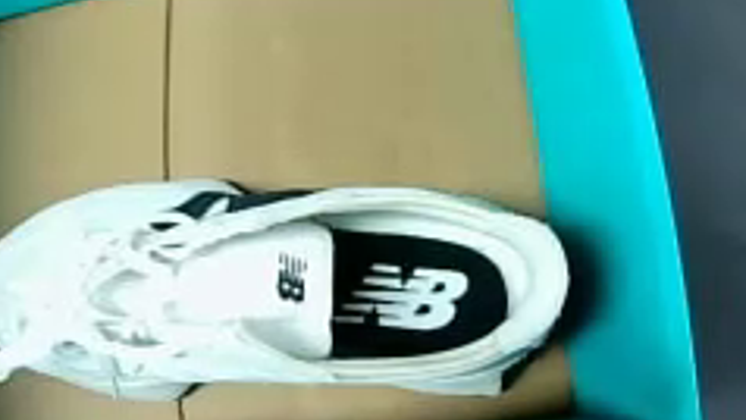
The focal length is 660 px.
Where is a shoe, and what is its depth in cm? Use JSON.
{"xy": [133, 293], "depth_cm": 25.5}
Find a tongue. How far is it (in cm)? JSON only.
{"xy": [267, 280], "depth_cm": 25.5}
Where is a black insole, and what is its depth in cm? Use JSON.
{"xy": [412, 296], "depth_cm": 30.2}
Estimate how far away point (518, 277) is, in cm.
30.3
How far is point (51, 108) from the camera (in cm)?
34.3
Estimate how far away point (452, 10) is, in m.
0.370
